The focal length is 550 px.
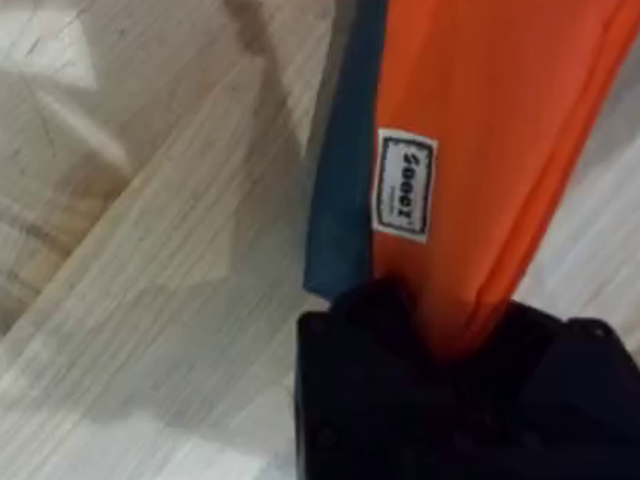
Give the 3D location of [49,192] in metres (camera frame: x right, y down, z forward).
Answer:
(-0.089, -0.016, 0.175)

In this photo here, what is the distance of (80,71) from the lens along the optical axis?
16.8 centimetres

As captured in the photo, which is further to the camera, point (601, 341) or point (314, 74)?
point (314, 74)

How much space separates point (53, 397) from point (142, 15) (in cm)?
14.1

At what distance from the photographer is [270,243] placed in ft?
0.72

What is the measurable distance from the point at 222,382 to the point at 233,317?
0.03m

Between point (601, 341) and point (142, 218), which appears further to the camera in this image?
point (142, 218)

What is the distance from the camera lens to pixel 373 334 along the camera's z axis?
0.15 m

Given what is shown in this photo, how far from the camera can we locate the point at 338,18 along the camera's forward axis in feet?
0.65

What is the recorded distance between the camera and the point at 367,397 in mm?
134

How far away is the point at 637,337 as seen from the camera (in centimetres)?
37.2

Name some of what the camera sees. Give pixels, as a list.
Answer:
- small white label (406, 183)

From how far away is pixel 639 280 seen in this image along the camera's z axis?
34.7 centimetres

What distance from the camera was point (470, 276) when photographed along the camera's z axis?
0.16m

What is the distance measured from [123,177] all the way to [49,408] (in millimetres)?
95

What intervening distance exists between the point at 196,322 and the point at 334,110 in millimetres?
98

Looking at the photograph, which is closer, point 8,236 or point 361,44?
point 8,236

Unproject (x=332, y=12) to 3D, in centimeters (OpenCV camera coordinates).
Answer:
(0.4, -8.0, 19.8)
